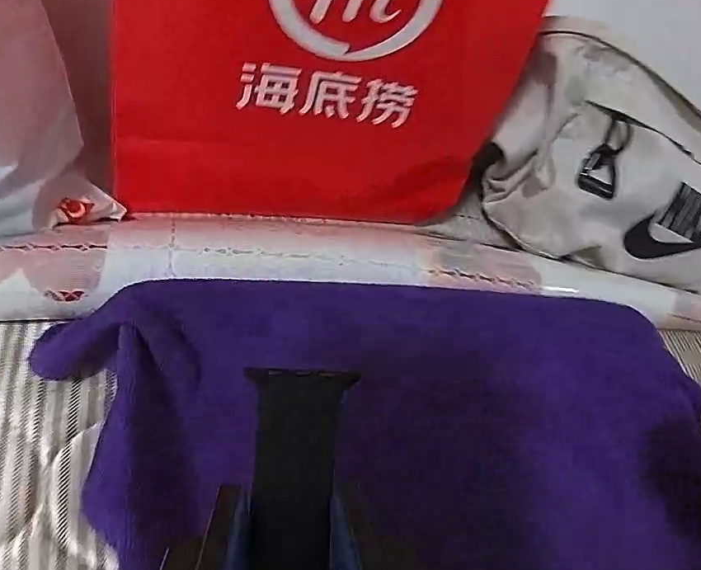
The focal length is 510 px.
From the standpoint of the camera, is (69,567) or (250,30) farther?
(250,30)

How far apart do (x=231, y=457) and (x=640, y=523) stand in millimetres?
232

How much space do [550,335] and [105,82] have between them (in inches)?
11.62

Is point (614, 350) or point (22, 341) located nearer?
point (22, 341)

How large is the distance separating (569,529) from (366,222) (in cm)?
22.4

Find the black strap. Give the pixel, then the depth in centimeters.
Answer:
[290, 481], 11.2 centimeters

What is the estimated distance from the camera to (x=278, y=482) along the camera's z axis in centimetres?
11.2

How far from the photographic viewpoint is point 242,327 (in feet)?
0.73

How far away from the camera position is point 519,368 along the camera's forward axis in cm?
28.1

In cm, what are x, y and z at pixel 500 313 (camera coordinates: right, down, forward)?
(8.4, 1.4, 27.7)

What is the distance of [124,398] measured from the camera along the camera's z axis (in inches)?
6.60

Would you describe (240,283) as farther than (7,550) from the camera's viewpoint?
Yes

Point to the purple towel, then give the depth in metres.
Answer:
(460, 440), 0.240 metres

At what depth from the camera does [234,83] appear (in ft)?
0.80

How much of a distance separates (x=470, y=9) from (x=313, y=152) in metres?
0.12

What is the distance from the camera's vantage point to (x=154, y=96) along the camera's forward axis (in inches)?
9.32

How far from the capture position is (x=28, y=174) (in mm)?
212

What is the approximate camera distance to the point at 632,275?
0.37 metres

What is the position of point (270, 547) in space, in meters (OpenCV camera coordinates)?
(-0.017, 0.059, 0.102)
